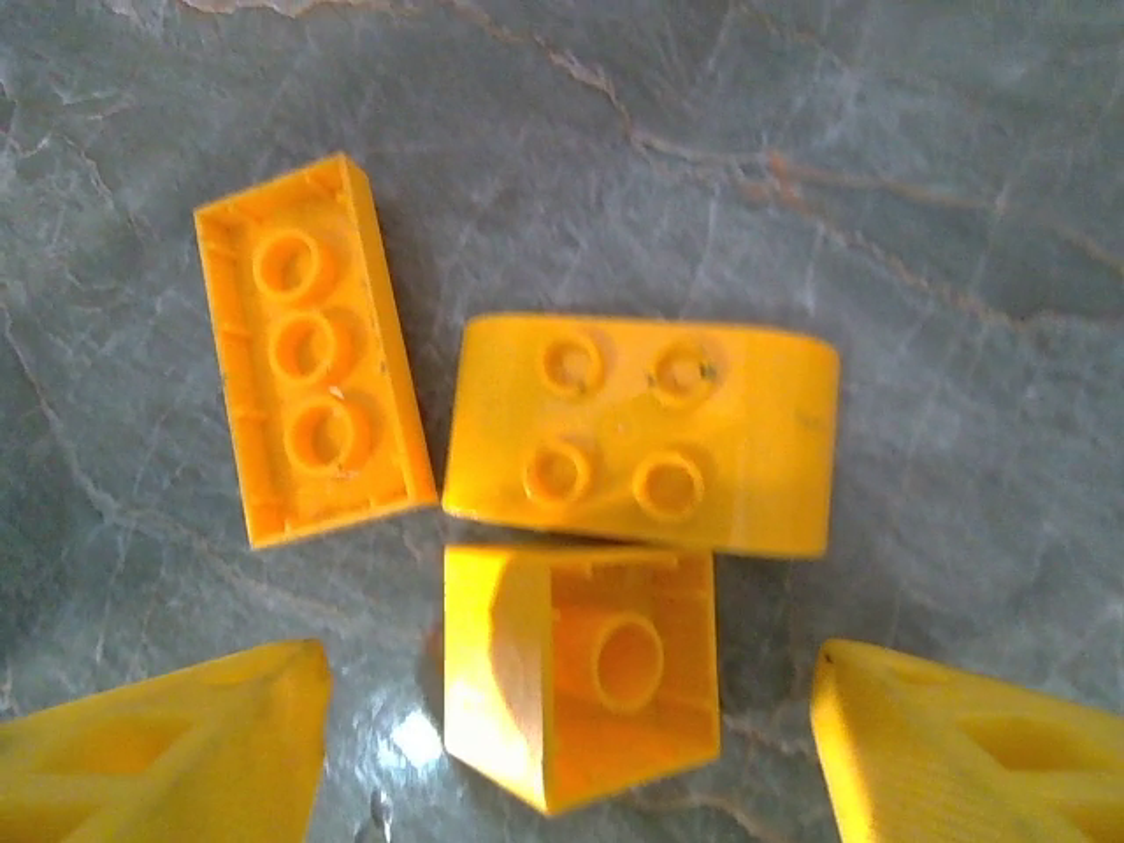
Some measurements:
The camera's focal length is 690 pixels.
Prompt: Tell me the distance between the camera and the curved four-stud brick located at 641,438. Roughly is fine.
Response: Approximately 4 inches.

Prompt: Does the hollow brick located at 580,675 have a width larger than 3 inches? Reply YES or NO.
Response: NO

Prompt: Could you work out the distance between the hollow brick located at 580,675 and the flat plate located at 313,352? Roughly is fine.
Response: 3 inches or so.

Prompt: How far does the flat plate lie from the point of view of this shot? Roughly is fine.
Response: Roughly 5 inches.

